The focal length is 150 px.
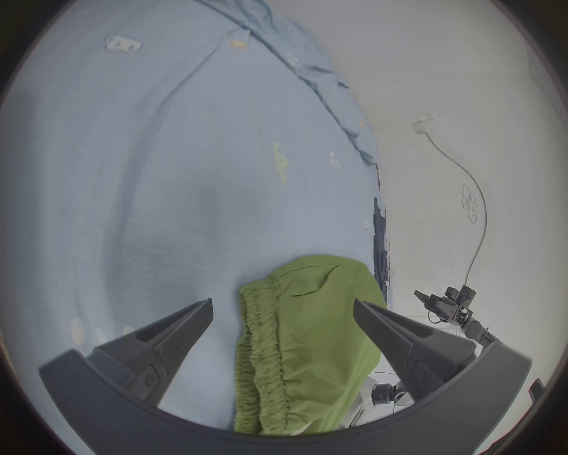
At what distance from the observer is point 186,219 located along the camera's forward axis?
9.5cm

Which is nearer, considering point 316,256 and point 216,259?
point 216,259

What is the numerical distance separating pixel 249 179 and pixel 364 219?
1.339 ft

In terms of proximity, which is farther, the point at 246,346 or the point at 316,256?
the point at 316,256

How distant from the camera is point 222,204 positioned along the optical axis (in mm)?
117

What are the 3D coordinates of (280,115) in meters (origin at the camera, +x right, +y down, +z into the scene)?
(-0.006, -0.166, 0.196)

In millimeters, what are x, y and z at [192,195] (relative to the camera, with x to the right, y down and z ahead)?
(-66, -24, 100)

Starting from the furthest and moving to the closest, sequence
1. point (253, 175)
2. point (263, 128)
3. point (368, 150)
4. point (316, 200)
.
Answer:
1. point (368, 150)
2. point (316, 200)
3. point (263, 128)
4. point (253, 175)

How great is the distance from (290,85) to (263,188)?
268 millimetres

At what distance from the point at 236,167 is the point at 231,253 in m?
0.077

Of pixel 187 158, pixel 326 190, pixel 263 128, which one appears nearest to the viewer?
pixel 187 158

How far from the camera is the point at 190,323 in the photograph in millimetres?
61

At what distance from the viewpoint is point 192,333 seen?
0.202 feet

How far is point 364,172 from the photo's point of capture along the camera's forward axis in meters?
0.583

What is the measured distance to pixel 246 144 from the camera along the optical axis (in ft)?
0.470

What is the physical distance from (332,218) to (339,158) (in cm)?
19.5

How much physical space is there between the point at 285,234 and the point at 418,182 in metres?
1.060

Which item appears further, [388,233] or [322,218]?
[388,233]

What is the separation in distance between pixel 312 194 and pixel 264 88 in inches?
7.04

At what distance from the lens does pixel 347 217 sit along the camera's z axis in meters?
0.322

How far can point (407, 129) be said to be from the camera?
2.677 feet

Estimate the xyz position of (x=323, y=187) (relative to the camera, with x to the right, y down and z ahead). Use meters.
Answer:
(0.067, -0.069, 0.256)

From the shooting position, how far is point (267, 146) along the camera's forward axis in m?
0.167
